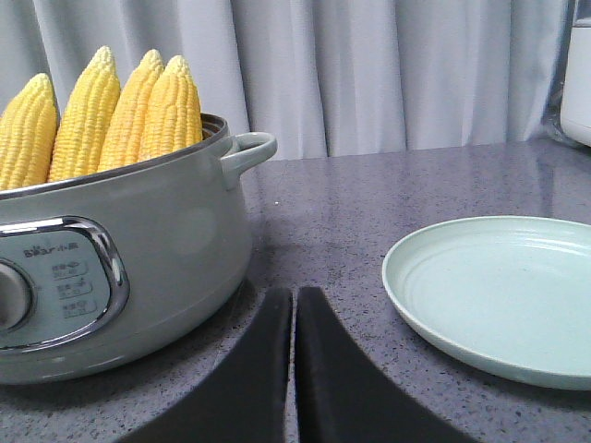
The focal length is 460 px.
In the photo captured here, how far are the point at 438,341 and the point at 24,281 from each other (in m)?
0.227

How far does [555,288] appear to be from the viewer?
328 mm

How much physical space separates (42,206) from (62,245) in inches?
0.91

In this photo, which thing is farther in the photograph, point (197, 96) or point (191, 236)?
point (197, 96)

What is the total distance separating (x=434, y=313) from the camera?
12.40 inches

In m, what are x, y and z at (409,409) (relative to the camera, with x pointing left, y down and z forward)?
(-0.017, 0.029, 0.067)

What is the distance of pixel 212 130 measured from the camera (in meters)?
0.388

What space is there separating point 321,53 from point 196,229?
49.3 centimetres

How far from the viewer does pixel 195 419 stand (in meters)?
0.062

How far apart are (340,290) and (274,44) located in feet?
1.560

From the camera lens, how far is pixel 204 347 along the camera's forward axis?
0.319 meters

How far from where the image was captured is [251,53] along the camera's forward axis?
71.8 cm

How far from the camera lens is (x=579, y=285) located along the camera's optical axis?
32.7 cm

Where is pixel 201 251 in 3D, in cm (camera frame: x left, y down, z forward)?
(6.1, 2.8, 30.0)

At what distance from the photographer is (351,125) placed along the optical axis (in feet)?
2.459

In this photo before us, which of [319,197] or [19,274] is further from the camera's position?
[319,197]

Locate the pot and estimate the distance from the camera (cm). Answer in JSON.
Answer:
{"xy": [176, 250], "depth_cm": 28.3}

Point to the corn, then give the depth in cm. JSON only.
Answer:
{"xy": [88, 114], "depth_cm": 39.8}

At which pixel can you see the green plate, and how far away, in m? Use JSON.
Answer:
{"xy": [499, 295], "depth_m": 0.327}

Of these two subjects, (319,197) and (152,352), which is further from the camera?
(319,197)
